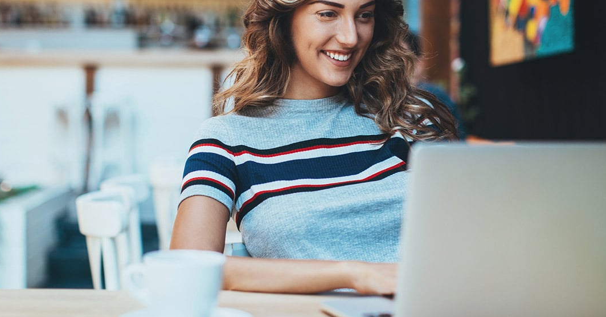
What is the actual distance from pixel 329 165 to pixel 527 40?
11.0 ft

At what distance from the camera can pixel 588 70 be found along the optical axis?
368 cm

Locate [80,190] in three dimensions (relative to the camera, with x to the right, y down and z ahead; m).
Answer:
(-1.54, 0.22, 4.74)

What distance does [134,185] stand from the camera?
1904mm

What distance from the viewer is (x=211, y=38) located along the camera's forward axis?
7146 millimetres

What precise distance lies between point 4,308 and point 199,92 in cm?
428

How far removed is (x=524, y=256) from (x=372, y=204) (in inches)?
25.4

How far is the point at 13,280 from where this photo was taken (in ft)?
11.0

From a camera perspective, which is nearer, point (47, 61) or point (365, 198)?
point (365, 198)

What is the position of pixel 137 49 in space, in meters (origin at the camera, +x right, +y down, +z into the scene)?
(-1.65, -1.08, 6.87)

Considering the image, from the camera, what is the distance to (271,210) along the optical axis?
1.29 metres

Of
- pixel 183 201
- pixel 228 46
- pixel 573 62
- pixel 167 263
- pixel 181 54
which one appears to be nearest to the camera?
pixel 167 263

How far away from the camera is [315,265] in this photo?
3.27 feet

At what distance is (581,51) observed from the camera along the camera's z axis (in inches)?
146

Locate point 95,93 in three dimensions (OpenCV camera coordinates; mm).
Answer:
(-1493, -465, 4944)

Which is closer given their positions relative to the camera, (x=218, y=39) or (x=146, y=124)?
(x=146, y=124)

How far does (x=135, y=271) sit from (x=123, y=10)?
6844 mm

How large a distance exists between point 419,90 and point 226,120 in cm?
49

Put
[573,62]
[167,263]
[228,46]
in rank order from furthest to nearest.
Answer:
[228,46]
[573,62]
[167,263]

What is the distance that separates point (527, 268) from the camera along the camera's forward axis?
689 millimetres

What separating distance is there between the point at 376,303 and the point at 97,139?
4162 mm

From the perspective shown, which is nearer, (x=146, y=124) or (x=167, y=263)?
(x=167, y=263)

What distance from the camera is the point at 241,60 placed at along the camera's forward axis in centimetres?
162
